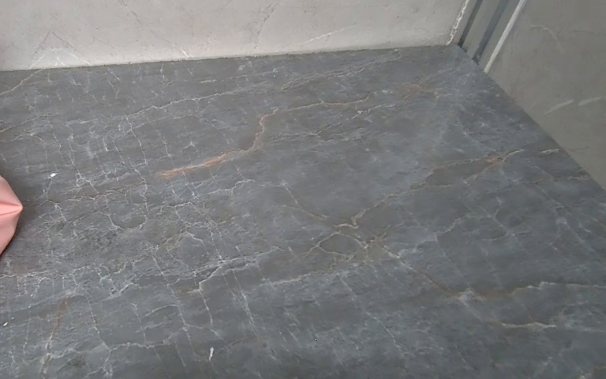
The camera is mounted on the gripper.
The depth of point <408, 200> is 28.2 cm.
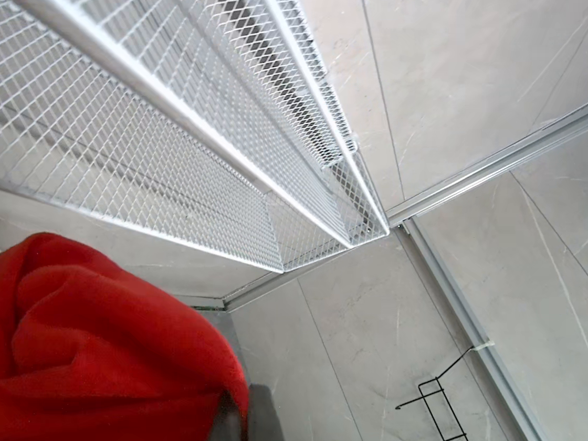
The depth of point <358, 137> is 48.5 cm.
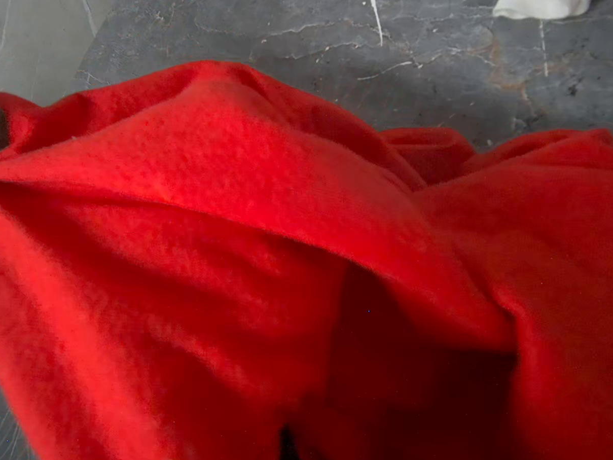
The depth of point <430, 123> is 19.9 cm.
